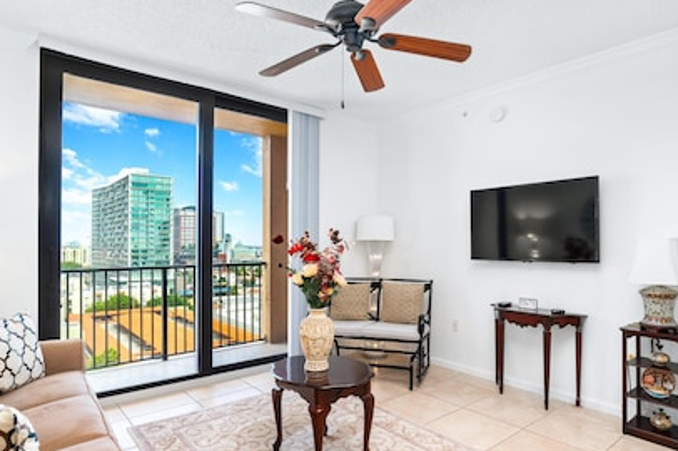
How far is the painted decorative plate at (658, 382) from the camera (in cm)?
284.4
